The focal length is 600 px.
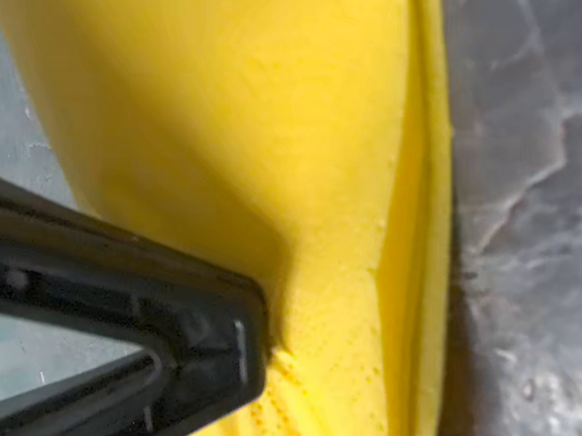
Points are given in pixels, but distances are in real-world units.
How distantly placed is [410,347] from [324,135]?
2.9 cm

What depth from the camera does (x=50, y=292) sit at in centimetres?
8.4

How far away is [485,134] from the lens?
0.066 m

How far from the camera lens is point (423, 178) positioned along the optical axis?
0.237ft

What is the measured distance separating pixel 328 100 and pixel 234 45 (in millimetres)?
17

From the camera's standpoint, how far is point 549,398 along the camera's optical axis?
0.064m

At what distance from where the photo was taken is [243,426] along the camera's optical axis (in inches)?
4.18

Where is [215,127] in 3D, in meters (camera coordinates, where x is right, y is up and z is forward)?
(-0.011, 0.013, 0.095)

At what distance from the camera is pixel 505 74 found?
62mm

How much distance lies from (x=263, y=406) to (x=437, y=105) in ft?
0.187

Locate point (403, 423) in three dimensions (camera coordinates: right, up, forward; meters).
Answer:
(0.016, -0.026, 0.078)

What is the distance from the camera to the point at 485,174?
0.219 ft

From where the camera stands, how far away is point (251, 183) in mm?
93

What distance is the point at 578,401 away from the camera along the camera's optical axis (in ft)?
0.200

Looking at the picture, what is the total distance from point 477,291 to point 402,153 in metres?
0.018

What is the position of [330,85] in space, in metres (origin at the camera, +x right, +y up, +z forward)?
(0.006, 0.016, 0.079)

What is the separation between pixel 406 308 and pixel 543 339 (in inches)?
0.72

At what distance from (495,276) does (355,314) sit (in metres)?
0.022
